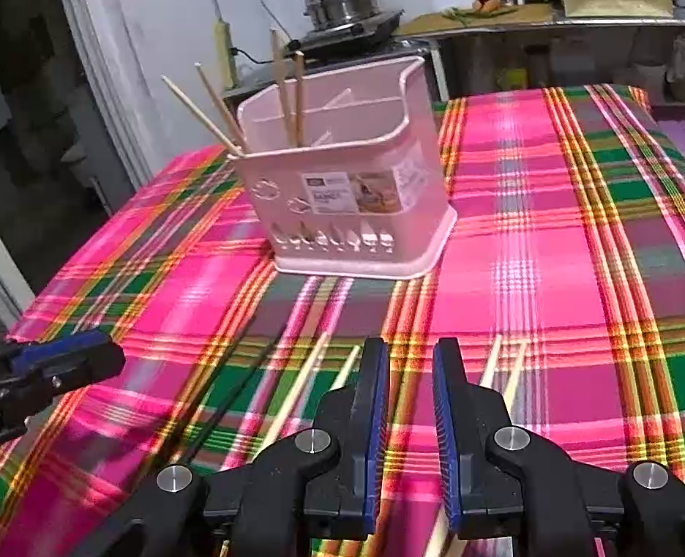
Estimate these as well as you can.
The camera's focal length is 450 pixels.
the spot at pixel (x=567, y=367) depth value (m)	0.22
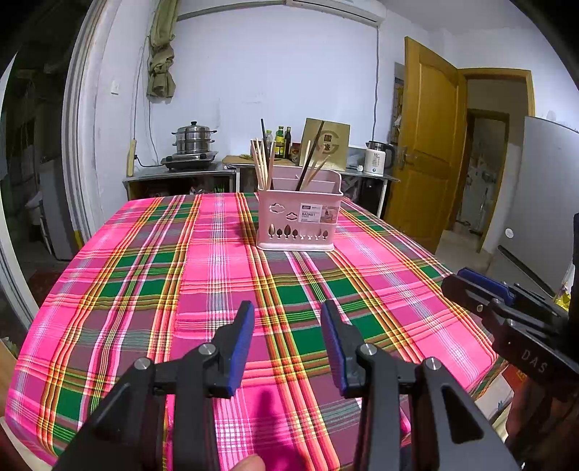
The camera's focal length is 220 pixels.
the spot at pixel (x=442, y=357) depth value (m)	0.20
